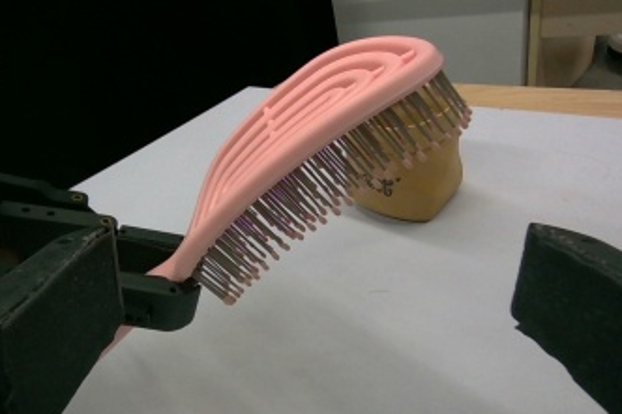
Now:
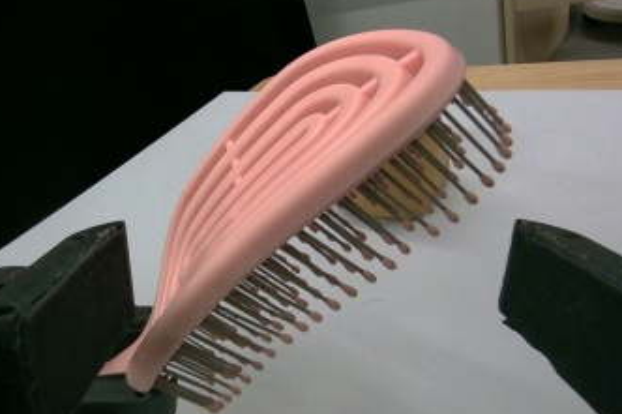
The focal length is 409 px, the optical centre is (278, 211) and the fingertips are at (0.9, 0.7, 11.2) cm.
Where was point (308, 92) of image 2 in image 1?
[333, 74]
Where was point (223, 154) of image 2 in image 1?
[261, 116]
